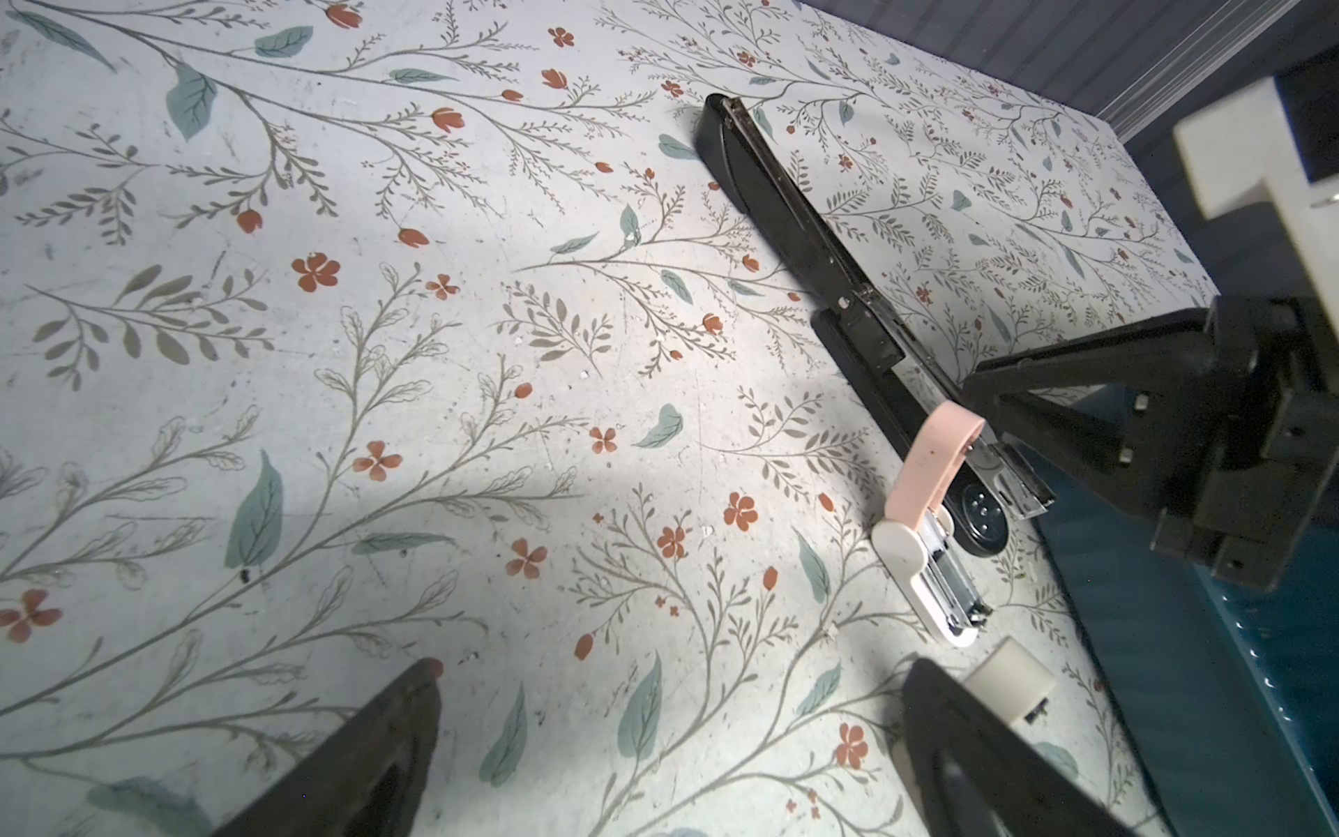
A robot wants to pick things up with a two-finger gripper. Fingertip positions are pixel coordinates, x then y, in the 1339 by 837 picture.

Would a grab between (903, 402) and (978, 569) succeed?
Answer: Yes

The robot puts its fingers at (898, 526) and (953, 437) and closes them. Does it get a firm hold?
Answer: Yes

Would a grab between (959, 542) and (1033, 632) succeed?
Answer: No

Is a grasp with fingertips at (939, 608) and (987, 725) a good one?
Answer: Yes

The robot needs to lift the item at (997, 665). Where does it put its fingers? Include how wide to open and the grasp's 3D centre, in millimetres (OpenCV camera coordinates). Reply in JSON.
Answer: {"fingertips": [[914, 628], [985, 714]], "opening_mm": 36, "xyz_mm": [100, 85, 168]}

